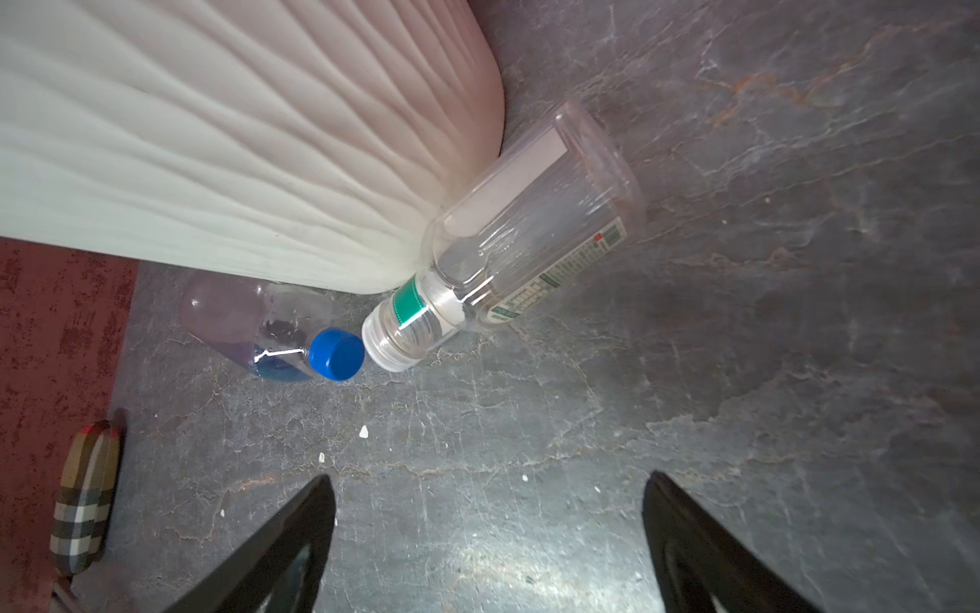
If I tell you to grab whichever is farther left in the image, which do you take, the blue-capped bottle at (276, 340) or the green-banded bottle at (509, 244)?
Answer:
the blue-capped bottle
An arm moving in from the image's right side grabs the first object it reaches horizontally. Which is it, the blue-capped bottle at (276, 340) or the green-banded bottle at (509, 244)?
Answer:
the green-banded bottle
